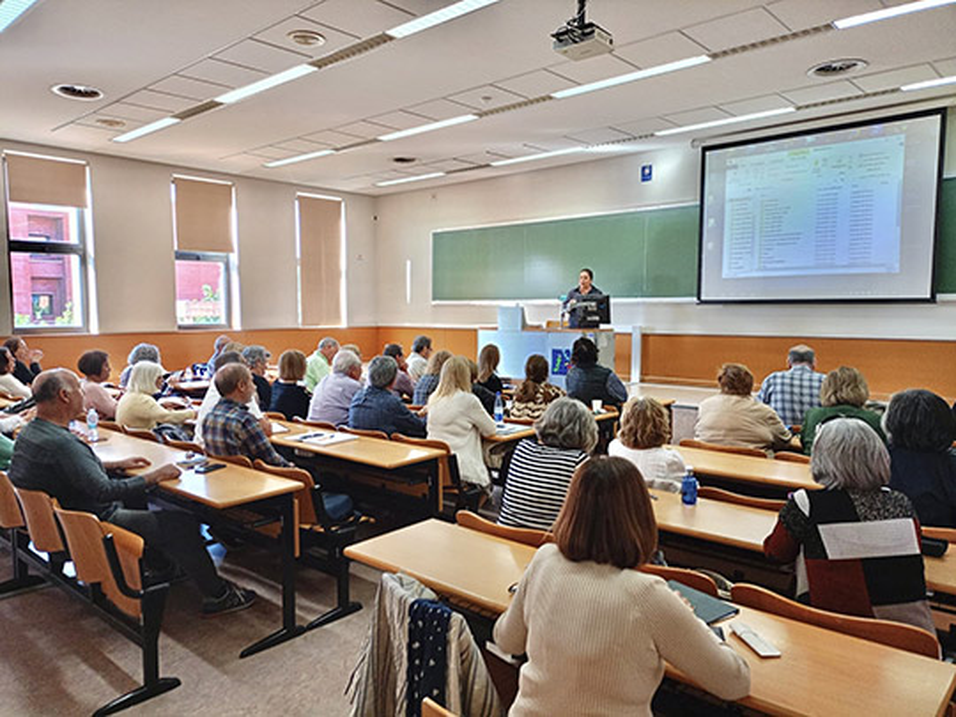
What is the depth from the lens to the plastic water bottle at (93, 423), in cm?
436.7
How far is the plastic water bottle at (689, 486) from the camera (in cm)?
295.3
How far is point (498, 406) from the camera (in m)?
5.285
